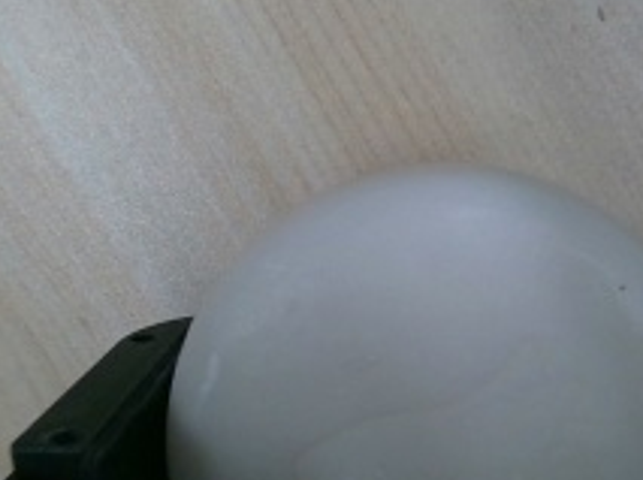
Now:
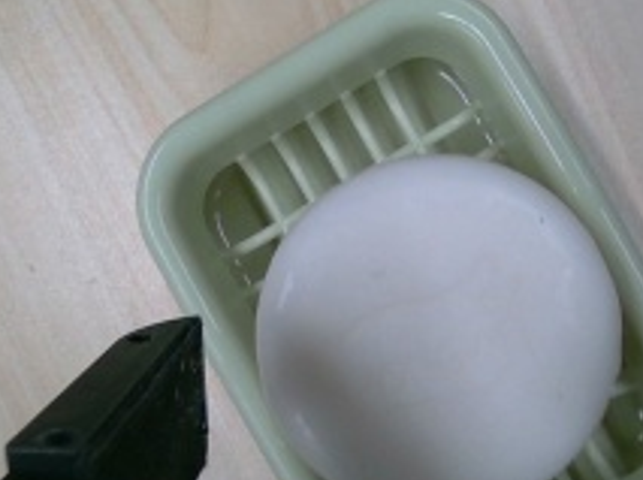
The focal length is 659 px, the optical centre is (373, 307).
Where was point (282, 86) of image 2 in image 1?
out of view
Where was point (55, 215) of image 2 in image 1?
out of view
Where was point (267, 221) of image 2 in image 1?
out of view
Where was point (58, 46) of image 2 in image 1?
out of view
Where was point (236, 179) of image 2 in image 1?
out of view
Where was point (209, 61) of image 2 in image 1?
out of view
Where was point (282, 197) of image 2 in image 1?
out of view
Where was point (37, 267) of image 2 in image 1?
out of view
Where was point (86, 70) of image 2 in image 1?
out of view
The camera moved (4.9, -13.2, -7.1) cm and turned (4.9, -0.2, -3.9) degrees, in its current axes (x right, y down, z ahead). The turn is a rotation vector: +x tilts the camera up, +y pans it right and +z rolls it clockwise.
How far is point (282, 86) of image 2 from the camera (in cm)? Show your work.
In image 1: out of view, so can't triangulate
Estimated depth ≈ 13.2 cm
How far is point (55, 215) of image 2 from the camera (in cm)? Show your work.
In image 1: out of view, so can't triangulate
Estimated depth ≈ 16.8 cm
